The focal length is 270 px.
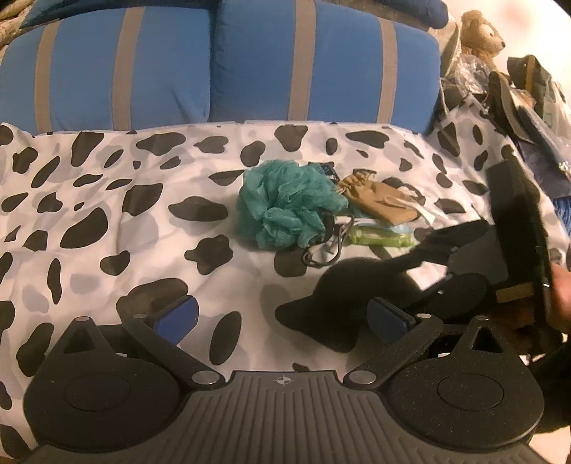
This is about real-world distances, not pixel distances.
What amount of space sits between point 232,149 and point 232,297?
319 mm

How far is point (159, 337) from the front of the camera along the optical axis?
7.9 centimetres

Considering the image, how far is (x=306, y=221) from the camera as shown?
30.2 centimetres

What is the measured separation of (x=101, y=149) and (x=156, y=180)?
21.9cm

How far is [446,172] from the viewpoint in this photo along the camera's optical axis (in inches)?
21.82

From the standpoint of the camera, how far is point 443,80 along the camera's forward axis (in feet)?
1.909

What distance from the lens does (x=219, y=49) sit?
0.453 metres

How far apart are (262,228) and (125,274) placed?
0.174 meters

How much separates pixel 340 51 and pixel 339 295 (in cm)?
53.6

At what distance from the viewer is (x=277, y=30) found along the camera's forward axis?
1.448ft

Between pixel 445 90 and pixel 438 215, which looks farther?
pixel 445 90

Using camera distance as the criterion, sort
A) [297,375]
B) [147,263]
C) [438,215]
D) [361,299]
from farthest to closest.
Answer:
[438,215]
[147,263]
[361,299]
[297,375]

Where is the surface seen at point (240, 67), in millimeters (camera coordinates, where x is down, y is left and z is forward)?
(-364, 91, 477)

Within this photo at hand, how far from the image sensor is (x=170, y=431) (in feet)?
0.133

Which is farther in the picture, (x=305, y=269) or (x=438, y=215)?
(x=438, y=215)

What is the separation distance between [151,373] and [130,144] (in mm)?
559

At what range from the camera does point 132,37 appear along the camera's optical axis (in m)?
0.366

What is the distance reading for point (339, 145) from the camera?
21.41 inches

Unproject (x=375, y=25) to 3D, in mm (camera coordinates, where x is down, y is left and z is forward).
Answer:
(-520, -225, 462)

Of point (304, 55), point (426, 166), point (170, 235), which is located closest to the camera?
point (170, 235)

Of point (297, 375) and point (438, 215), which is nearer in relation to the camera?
point (297, 375)

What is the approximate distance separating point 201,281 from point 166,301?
47mm

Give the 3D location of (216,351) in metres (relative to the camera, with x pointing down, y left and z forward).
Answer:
(0.108, 0.064, 0.232)
